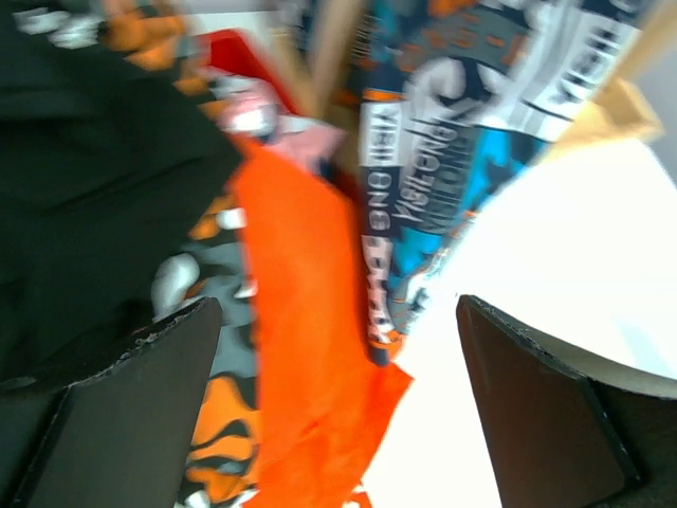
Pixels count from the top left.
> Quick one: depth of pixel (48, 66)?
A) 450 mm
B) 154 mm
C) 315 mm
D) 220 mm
D) 220 mm
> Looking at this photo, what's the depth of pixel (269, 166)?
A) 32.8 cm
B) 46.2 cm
A) 32.8 cm
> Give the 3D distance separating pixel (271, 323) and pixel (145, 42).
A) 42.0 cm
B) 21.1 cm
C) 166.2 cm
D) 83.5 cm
B) 21.1 cm
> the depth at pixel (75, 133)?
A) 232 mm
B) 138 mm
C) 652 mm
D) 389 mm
A) 232 mm
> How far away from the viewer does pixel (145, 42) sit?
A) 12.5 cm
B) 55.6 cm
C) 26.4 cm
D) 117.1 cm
C) 26.4 cm
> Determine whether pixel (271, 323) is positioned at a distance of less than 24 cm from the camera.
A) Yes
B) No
B) No
